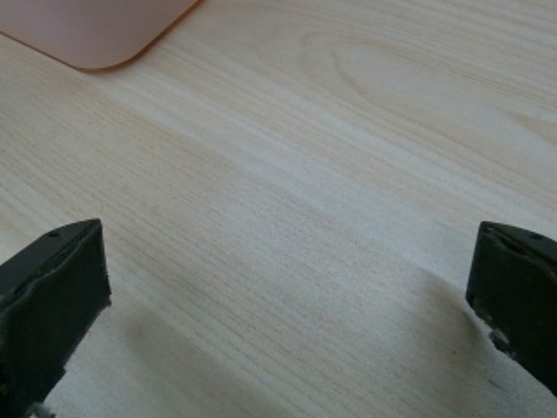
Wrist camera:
Q1. please estimate depth for the point at (162, 117)
Give it in inches.
A1. The depth is 5.4 inches.

Q2. Which is the more faraway one, the point at (246, 77) or the point at (307, 222)?
A2. It would be the point at (246, 77).

Q3. Find the depth of the point at (44, 380). Give it in inches.
A3. Its depth is about 2.4 inches.

Q4. How far is the point at (246, 77) from the point at (307, 222)? Give it in inches.
A4. About 2.6 inches apart.

Q5. what is distance of the point at (519, 312) to the camera
Give it in inches.
A5. Looks like 2.9 inches.

Q6. Kindly provide the distance between the point at (44, 380) and the point at (54, 328). Give it in inches.
A6. About 0.3 inches, straight-line.

Q7. Work out which of the point at (54, 328) and the point at (314, 326) is closer to the camera.
A7. The nearer one is the point at (54, 328).

